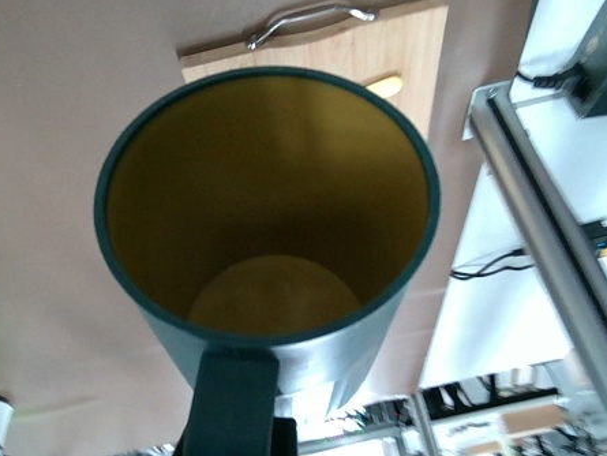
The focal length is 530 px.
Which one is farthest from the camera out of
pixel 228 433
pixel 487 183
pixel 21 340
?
pixel 21 340

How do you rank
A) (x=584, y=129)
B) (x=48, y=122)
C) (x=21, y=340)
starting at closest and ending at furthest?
(x=48, y=122), (x=584, y=129), (x=21, y=340)

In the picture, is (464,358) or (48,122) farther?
(464,358)

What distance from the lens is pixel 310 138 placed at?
0.158m

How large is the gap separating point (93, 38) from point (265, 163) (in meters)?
0.355

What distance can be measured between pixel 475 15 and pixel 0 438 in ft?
3.689

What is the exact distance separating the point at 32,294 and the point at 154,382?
0.473 meters

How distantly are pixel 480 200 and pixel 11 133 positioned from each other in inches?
24.16

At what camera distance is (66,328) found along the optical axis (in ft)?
2.791

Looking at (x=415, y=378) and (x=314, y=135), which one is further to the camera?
(x=415, y=378)

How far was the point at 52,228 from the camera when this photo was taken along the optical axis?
2.086 feet

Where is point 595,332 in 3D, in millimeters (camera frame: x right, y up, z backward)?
(239, -86, -440)

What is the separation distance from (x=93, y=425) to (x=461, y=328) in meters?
0.959

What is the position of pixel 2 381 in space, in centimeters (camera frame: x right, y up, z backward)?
(-58.7, -29.8, -97.3)

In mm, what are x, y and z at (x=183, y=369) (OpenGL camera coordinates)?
(-32, -38, -139)

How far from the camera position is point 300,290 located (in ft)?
0.665

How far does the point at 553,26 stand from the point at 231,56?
329mm

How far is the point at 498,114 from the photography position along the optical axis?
1.933 feet

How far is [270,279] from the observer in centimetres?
20.5

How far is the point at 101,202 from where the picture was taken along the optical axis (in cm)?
12.5

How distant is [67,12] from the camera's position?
42.4cm

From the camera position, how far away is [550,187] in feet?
1.728

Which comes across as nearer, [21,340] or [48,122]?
[48,122]
